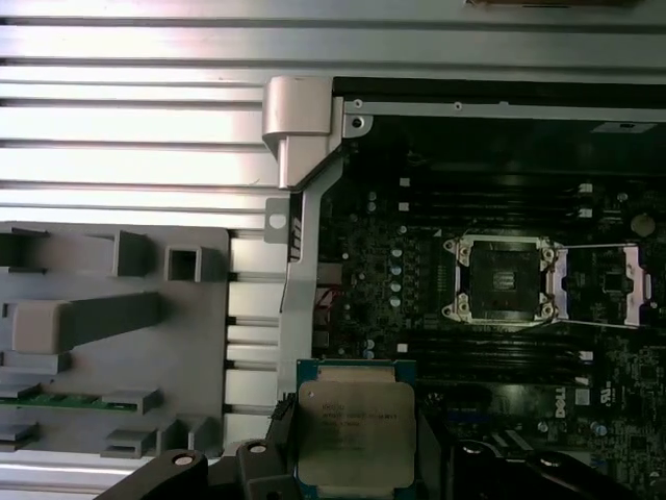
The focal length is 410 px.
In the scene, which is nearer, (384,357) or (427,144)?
(427,144)

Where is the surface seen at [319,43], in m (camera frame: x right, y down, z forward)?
(-0.011, -0.197, 0.381)

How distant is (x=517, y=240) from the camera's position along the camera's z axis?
0.348 meters

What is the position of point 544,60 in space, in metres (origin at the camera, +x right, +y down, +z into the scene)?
(0.196, -0.179, 0.375)

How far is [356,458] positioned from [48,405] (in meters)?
0.317

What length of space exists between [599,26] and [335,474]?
1.458 feet

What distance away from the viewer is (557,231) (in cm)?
34.7

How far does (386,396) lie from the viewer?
0.151 metres

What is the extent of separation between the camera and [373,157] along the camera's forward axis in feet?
1.048

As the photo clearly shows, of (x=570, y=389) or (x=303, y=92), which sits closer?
(x=303, y=92)

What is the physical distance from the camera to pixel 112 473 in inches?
14.60

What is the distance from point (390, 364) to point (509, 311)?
22.2cm

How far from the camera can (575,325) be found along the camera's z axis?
0.345m

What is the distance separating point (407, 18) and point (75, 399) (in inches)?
17.91

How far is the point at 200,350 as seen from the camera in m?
0.370

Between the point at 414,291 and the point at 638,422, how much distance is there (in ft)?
0.705

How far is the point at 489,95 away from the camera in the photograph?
204 millimetres

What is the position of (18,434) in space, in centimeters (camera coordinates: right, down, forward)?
(-27.0, 15.4, 35.1)

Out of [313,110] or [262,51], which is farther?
[262,51]

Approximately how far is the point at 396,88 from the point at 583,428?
0.319 m

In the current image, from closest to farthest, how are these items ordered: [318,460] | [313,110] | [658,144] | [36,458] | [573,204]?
[318,460] → [313,110] → [658,144] → [573,204] → [36,458]

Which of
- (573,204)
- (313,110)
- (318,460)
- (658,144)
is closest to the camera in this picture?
(318,460)

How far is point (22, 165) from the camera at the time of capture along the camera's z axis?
0.390 meters
